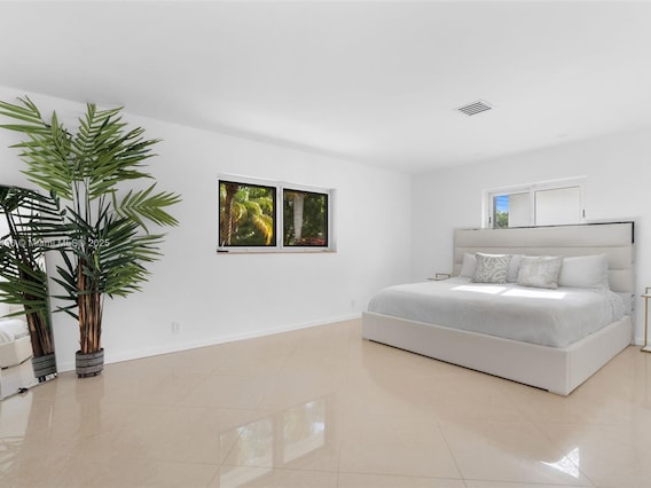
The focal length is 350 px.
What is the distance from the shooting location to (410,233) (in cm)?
602

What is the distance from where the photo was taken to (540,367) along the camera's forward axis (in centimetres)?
259

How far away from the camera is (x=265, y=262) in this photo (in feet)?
13.9

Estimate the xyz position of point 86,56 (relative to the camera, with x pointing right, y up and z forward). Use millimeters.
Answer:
(-1581, 1242, 2335)

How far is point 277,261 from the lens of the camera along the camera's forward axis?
4.34 meters

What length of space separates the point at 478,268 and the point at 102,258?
13.3 ft

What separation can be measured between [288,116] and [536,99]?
7.17ft

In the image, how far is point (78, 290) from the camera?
9.24ft

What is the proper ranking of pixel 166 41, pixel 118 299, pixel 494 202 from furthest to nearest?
pixel 494 202
pixel 118 299
pixel 166 41

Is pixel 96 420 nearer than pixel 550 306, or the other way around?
pixel 96 420

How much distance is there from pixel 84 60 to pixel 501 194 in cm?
499

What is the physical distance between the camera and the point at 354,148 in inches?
174

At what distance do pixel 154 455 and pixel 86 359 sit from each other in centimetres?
147

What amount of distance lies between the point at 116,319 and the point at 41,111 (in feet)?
6.17

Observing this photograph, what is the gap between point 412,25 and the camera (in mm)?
1965

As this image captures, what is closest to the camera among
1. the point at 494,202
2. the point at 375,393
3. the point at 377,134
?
the point at 375,393

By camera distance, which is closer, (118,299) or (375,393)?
(375,393)

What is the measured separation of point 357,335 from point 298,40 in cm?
318

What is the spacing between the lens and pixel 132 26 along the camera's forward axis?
6.59ft

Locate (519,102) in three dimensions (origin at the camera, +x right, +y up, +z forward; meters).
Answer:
(1.68, 1.23, 3.00)

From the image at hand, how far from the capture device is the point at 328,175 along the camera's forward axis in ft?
16.0

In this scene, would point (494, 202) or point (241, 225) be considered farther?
point (494, 202)

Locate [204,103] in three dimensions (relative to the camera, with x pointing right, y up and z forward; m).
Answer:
(-1.05, 1.23, 3.07)
